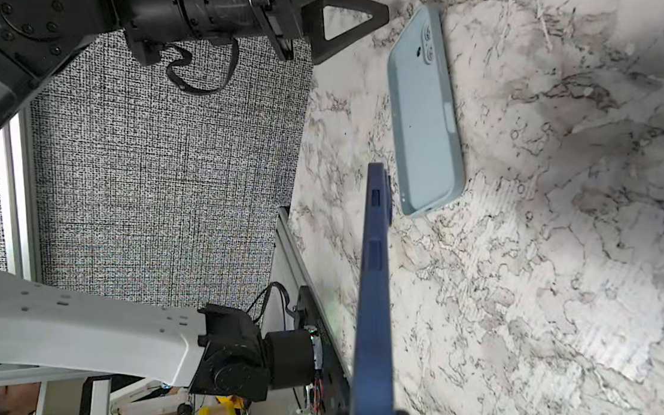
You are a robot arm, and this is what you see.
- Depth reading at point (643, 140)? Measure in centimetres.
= 15.7
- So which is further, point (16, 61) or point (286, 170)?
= point (286, 170)
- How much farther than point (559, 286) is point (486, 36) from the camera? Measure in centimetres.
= 6.1
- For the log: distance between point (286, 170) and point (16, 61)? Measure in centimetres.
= 45.9
